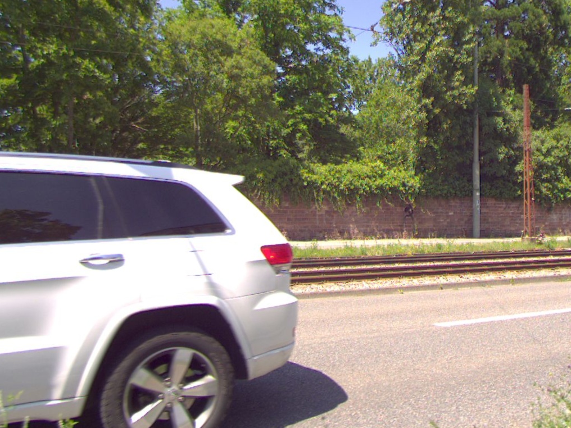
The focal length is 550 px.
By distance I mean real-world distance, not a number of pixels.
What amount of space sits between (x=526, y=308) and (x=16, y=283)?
7.47 meters

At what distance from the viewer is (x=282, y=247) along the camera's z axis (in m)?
3.78

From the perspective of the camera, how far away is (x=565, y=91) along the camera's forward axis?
148 ft

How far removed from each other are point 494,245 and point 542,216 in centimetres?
1097

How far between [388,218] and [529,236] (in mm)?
6691

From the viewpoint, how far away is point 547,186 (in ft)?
99.5

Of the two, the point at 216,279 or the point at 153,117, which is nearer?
the point at 216,279

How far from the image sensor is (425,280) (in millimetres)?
11646

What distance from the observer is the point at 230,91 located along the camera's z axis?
80.2 feet

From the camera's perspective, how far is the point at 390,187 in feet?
86.5

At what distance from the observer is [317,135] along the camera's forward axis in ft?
131

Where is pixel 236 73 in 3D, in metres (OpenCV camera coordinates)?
(-1.92, -5.40, 22.46)

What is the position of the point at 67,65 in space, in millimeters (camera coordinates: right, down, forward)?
(-7121, -4751, 19342)

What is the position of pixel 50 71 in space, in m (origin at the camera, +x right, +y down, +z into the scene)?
(-7.95, -4.70, 20.08)

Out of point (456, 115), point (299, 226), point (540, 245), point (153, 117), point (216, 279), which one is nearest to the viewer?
point (216, 279)

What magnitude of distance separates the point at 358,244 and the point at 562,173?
102 feet

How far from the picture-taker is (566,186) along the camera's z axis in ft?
101

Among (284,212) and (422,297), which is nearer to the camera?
(284,212)

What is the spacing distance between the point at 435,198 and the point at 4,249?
85.0ft

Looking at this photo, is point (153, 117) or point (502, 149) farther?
point (153, 117)

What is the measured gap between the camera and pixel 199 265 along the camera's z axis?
3.52m

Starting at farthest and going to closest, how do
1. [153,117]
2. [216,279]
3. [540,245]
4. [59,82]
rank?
[153,117], [540,245], [59,82], [216,279]

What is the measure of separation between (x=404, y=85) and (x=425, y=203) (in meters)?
6.58
